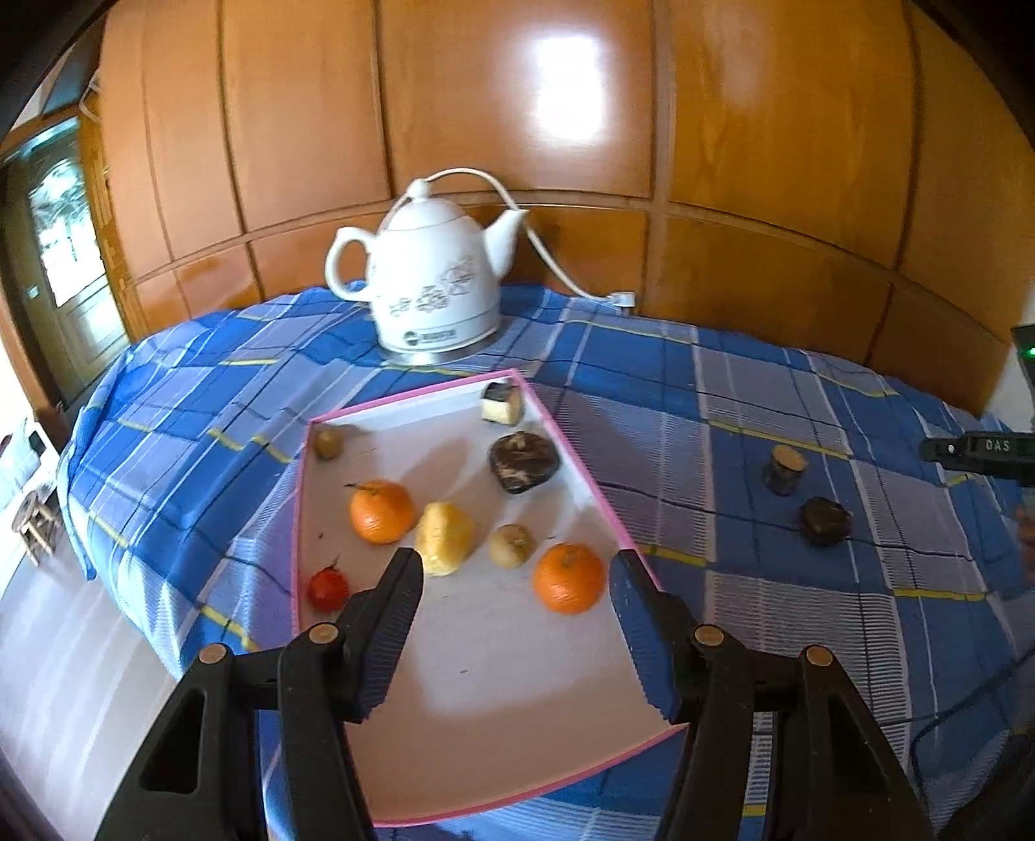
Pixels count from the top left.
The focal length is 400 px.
Prompt: In the actual world, the wooden wall panels at 583,130 are how far from the white electric kettle at 431,285?
Response: It's about 0.292 m.

Prompt: Give the 3D distance separating the pink-rimmed white tray at 505,680 and the small red fruit at 328,587.
Response: Around 0.111 m.

Prompt: Which is more close to camera, the wooden wall panels or the pink-rimmed white tray?
Response: The closer one is the pink-rimmed white tray.

Prompt: Estimate the yellow fruit at 445,529's real width, not how big it looks in the image.
Response: Best guess: 0.036 m.

Prompt: How far does the camera sit from the small red fruit at 328,587?
Response: Close to 0.202 m.

